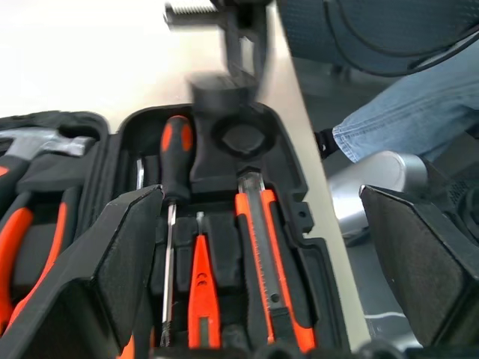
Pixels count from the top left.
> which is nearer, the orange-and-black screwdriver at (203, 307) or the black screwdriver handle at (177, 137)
The orange-and-black screwdriver.
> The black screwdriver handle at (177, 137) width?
About 24 millimetres.
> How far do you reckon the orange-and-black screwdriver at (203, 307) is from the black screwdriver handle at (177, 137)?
About 133 millimetres.
